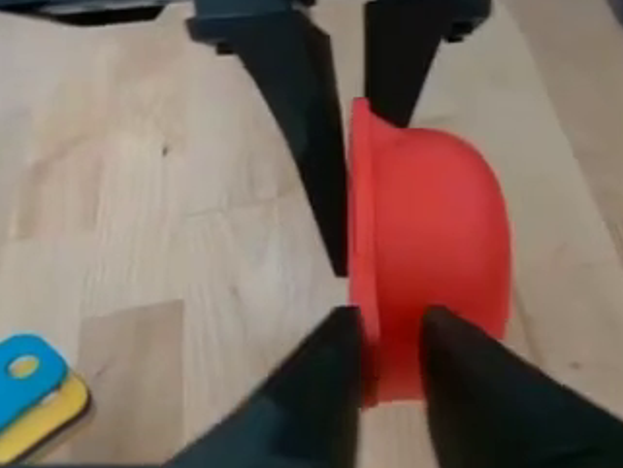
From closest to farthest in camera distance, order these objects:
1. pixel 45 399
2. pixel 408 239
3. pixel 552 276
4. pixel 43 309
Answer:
pixel 408 239
pixel 45 399
pixel 552 276
pixel 43 309

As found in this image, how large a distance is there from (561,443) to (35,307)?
0.286m

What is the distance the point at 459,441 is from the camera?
3.37 inches

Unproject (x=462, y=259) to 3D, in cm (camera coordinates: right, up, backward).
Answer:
(2.8, -0.5, -11.7)

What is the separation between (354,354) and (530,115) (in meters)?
0.257

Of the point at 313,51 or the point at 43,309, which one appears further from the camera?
the point at 43,309

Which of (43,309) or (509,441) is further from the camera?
(43,309)

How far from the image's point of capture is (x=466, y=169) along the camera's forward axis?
12.5 centimetres

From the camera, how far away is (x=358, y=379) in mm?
88

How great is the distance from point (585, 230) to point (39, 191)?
0.276 meters

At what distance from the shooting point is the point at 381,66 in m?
0.156

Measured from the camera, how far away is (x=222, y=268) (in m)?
0.293

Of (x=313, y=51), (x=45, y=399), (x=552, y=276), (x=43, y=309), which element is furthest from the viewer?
(x=43, y=309)

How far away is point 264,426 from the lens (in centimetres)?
6.6

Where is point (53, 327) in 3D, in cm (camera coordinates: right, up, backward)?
(-11.9, -4.3, -29.3)

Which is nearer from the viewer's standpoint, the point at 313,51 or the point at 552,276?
the point at 313,51

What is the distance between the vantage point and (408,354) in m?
0.115

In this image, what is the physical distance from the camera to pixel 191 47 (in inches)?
15.22

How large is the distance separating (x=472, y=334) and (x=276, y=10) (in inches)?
3.89

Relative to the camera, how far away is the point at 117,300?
11.61 inches

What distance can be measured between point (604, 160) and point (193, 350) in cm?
20.6

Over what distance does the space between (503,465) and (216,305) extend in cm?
22.2

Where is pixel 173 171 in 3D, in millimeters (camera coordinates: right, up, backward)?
(-72, 32, -333)
